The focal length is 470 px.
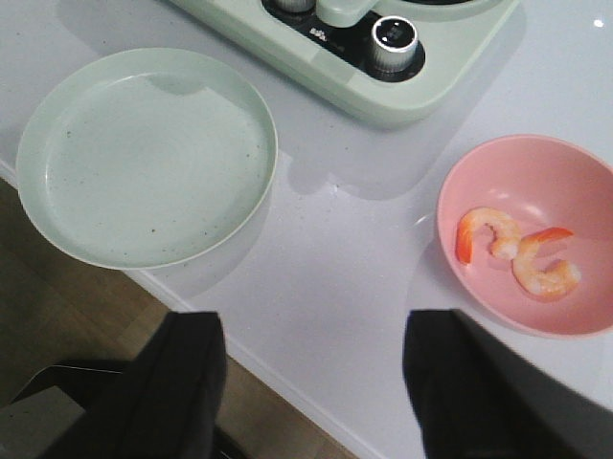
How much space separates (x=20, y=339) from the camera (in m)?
1.057

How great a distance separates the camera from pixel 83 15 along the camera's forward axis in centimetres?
42.0

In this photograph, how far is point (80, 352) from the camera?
1.052 meters

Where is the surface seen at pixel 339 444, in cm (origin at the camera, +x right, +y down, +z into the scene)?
(2.3, 14.5, 30.5)

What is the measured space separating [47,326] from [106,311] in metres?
0.130

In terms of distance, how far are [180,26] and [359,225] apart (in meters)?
0.240

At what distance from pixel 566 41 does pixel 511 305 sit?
0.861ft

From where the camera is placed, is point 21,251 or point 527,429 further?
point 21,251

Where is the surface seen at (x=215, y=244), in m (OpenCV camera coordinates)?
(-0.060, 0.018, 0.322)

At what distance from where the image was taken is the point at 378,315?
1.087 ft

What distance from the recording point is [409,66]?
33.5cm

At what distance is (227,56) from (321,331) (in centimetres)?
24.6

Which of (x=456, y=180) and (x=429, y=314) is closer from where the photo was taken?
(x=429, y=314)

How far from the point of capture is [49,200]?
0.345 meters

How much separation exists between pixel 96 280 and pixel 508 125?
3.279 ft

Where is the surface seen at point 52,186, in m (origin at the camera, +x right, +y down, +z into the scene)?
(-0.185, -0.023, 0.350)

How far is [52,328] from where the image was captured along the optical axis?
107.0 centimetres

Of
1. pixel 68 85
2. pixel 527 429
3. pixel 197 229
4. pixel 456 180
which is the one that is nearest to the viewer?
pixel 527 429

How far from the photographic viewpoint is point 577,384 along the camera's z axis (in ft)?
1.049

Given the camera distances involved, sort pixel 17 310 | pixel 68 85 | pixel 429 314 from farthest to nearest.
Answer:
pixel 17 310
pixel 68 85
pixel 429 314

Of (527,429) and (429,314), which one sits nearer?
(527,429)

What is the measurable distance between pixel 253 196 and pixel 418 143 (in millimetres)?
142

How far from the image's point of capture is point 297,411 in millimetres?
307
